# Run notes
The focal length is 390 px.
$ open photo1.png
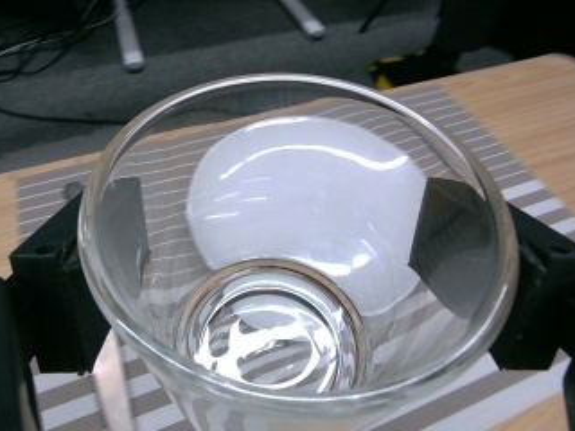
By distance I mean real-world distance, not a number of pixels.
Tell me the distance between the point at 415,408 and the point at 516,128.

Approximately 327 mm.

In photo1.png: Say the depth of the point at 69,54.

It's 1437 mm away.

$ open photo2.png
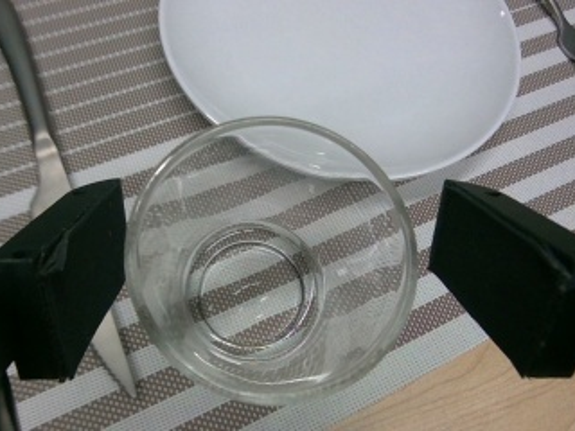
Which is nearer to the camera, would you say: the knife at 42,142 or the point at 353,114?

The knife at 42,142 is closer.

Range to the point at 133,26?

Close to 223 mm.

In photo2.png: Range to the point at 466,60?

Estimated at 236 mm.

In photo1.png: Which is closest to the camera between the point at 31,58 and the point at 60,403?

Going with the point at 60,403.

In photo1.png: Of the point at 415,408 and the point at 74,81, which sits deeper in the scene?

The point at 74,81, it's more distant.

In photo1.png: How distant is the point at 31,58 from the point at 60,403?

Best guess: 1606 mm.

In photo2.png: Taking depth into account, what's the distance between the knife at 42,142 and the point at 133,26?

About 91 mm.

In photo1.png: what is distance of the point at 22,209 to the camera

Roughly 303 mm from the viewpoint.

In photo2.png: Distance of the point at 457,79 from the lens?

About 231 mm from the camera.

